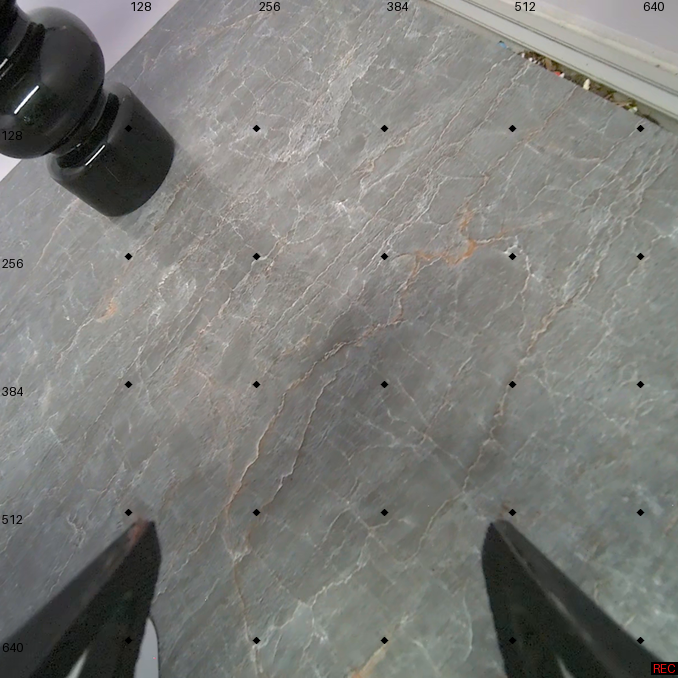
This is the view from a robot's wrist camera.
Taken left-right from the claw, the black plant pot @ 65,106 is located 16.4 cm left.
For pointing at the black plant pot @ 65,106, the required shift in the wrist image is up.
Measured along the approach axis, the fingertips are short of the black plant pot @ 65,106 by 21.4 cm.
